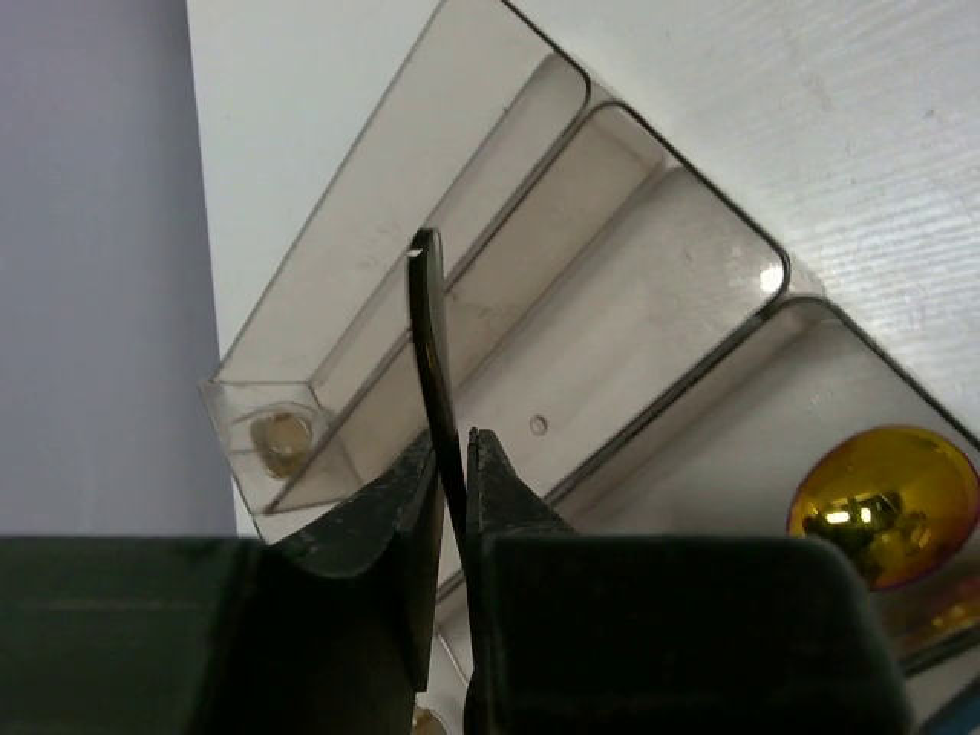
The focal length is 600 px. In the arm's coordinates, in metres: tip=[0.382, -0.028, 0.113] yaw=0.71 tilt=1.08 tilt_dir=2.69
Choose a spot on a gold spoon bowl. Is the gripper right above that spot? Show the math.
Gold spoon bowl: pixel (885, 498)
Spot straight below the gripper: (624, 429)
Gap right in the picture ≈ 0.085 m
Gap up in the picture ≈ -0.018 m
Picture right, in the arm's axes = (cos(yaw), sin(yaw)) = (cos(0.71), sin(0.71)) = (0.758, 0.652)
Picture up, in the arm's axes = (-sin(yaw), cos(yaw)) = (-0.652, 0.758)
Move = gap right · picture right + gap up · picture up = 0.085 · (0.758, 0.652) + (-0.018) · (-0.652, 0.758) = (0.076, 0.042) m
Goal = tip + move = (0.382, -0.028) + (0.076, 0.042) = (0.458, 0.014) m
Distance to move = √(0.076² + 0.042²) = 0.087 m
Lined up (within 0.02 m)? 0.087 ≥ 0.02, so no
